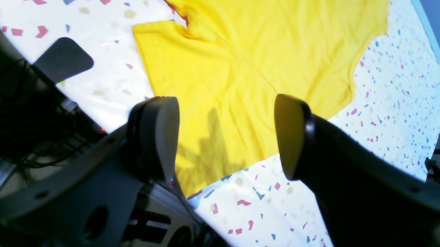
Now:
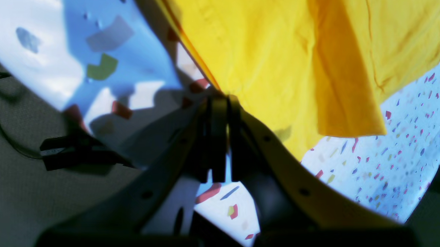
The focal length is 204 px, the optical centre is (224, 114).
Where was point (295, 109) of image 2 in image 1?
[245, 145]
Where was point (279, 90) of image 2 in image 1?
[231, 135]
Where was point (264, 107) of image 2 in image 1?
[224, 145]
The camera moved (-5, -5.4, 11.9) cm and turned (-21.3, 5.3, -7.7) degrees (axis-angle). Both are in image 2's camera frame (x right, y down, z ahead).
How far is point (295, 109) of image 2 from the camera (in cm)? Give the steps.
In image 1: (245, 145)
Lens distortion: small
With the camera's turn undone = (245, 145) rotated by (21.3, -5.3, 7.7) degrees = (227, 70)
Shift in x = 227 - 295 = -68 px
Pixels from centre = 227 - 224 = 3 px
Depth = (focal length × move right - pixels from centre × move ahead) / shift = (204 × (-5) - 3 × 11.9) / (-68) = (-1020 - 35.7) / (-68) = -1055.7 / (-68) = 15.5 cm
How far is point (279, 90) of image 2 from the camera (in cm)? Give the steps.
In image 1: (231, 135)
Lens distortion: small
With the camera's turn undone = (231, 135) rotated by (21.3, -5.3, 7.7) degrees = (214, 57)
Shift in x = 214 - 279 = -65 px
Pixels from centre = 214 - 224 = -10 px
Depth = (focal length × move right - pixels from centre × move ahead) / shift = (204 × (-5) - (-10) × 11.9) / (-65) = (-1020 - (-119)) / (-65) = -901 / (-65) = 13.9 cm
